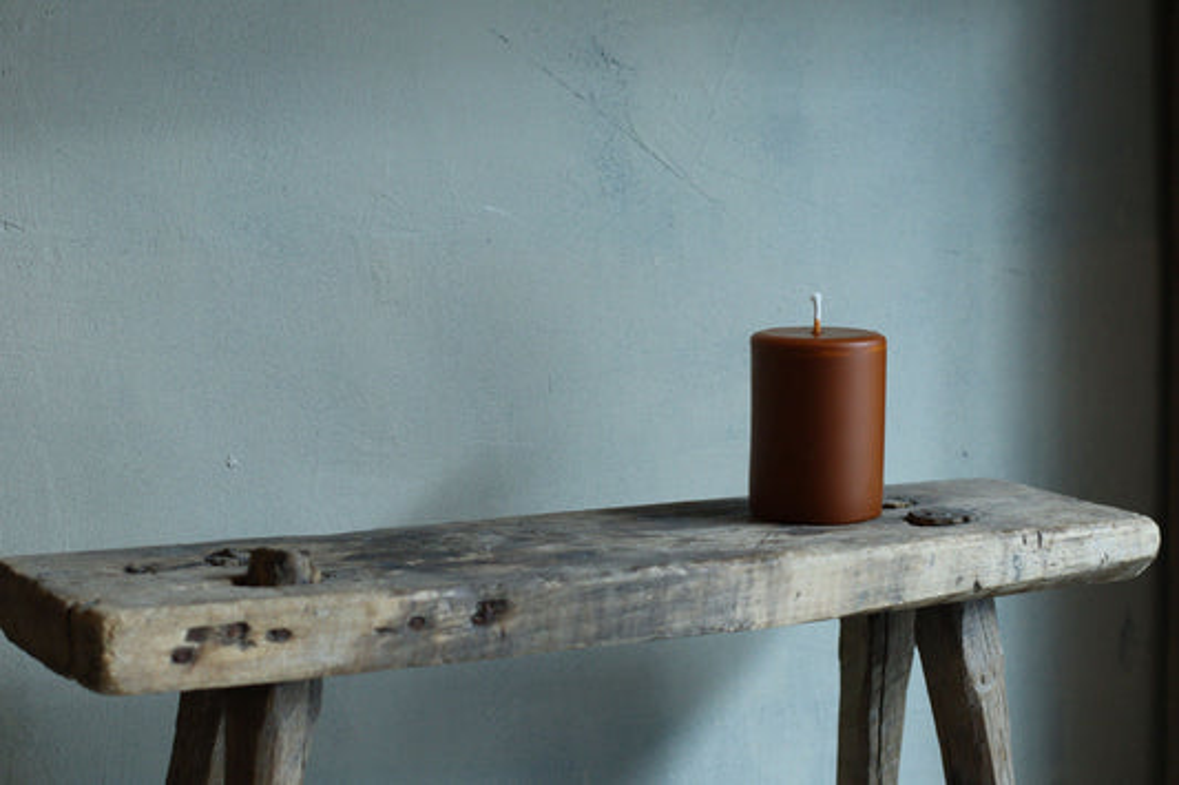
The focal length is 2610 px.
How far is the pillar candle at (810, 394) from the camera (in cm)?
129.8
